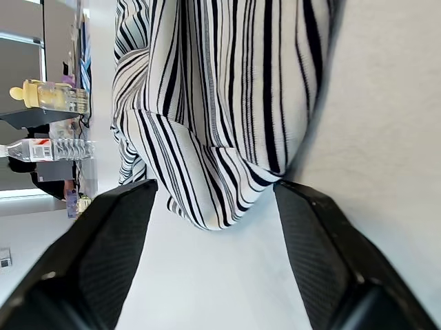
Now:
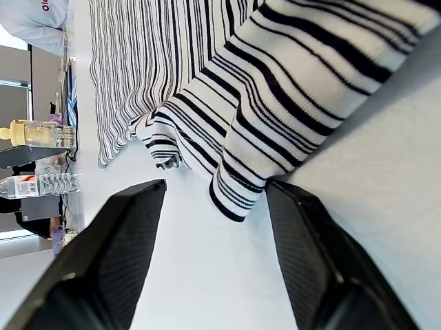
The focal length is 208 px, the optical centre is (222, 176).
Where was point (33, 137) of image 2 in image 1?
[46, 99]
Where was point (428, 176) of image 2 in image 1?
out of view
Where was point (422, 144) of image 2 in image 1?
out of view
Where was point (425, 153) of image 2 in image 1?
out of view
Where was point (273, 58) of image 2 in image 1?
moved
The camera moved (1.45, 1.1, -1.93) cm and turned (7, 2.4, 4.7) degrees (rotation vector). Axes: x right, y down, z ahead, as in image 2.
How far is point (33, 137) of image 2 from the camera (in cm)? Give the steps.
In image 1: (46, 99)
Lens distortion: small
Without the rotation = (46, 99) rotated by (-7, -2.4, -4.7) degrees = (32, 139)
Shift in y = 139 - 137 = 2 px, too small to triangulate
Depth by eye ~ 62.1 cm
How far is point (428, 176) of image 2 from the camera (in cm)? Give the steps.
In image 1: out of view, so can't triangulate
Depth by eye ~ 6.1 cm
